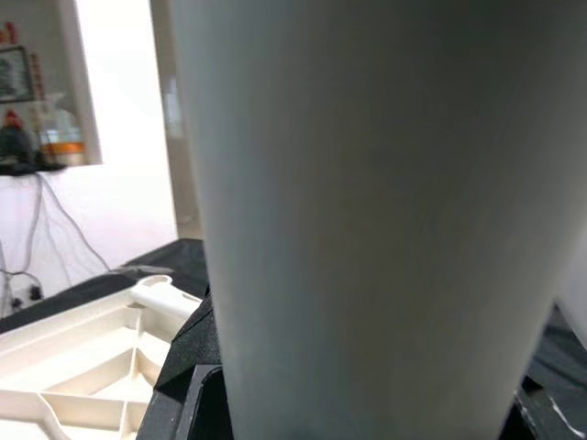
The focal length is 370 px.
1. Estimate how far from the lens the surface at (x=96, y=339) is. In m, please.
The depth is 0.508 m.
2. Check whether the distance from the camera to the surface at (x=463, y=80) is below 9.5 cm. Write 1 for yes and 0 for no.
1
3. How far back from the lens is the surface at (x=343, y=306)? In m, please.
0.050 m or so.
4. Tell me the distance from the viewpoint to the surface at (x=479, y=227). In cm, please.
Roughly 4.5 cm from the viewpoint.
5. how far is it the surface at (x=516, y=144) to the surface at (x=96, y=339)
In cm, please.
I'd say 57.6 cm.
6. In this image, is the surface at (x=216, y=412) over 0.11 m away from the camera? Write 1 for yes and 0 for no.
0
